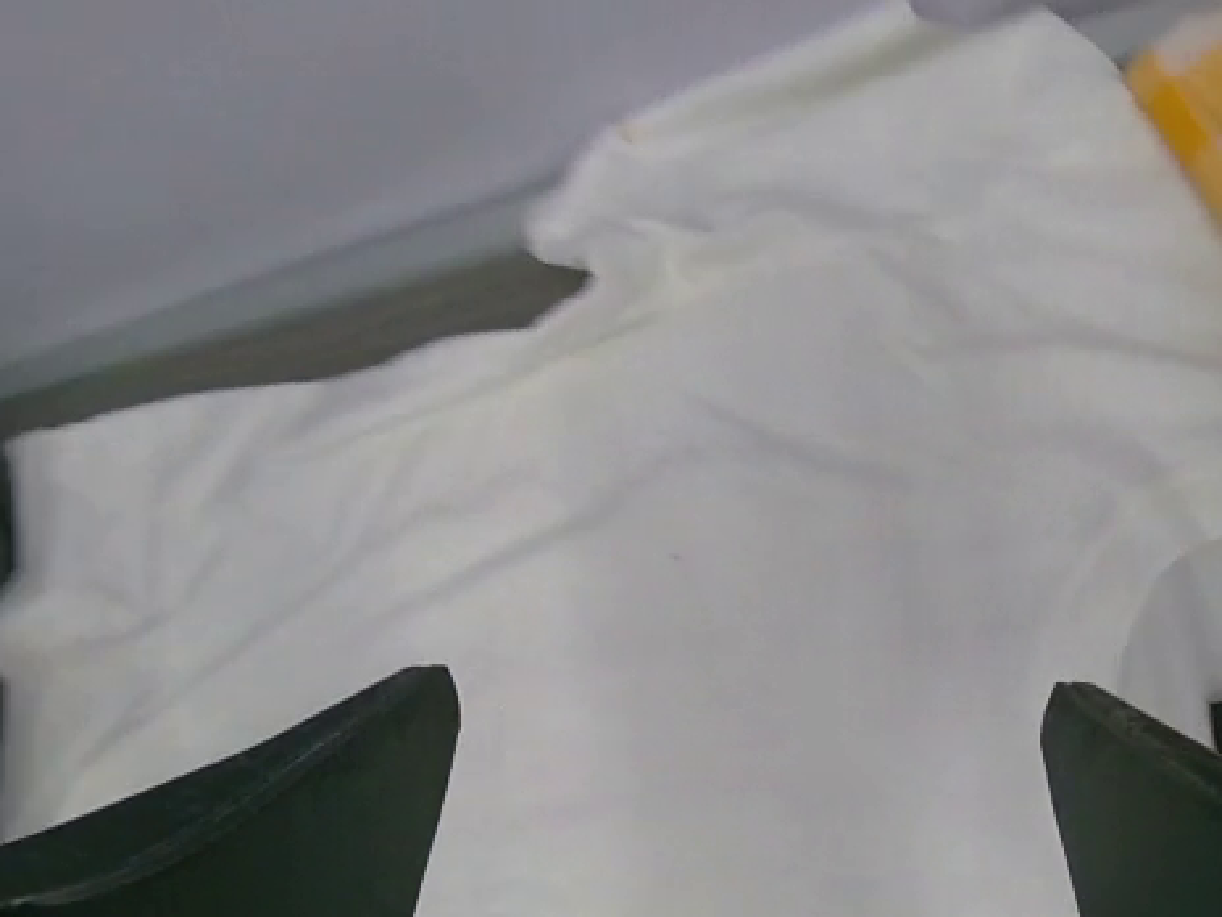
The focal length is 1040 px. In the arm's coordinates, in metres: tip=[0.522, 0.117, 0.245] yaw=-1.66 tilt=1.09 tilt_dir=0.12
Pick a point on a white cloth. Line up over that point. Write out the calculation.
White cloth: at (920, 422)
Spot straight below the gripper: (991, 744)
Error right in the picture ~ -0.021 m
Error up in the picture ~ 0.117 m
Picture right, in the arm's axes = (cos(yaw), sin(yaw)) = (cos(-1.66), sin(-1.66)) = (-0.089, -0.996)
Picture up, in the arm's axes = (-sin(yaw), cos(yaw)) = (0.996, -0.089)
Move = error right * picture right + error up * picture up = -0.021 * (-0.089, -0.996) + 0.117 * (0.996, -0.089) = (0.118, 0.011) m
Target = tip + move = (0.522, 0.117) + (0.118, 0.011) = (0.640, 0.128) m
Length of the move = sqrt(0.118**2 + 0.011**2) = 0.119 m
Lined up before moving (within 0.02 m)? 0.119 >= 0.02, so no
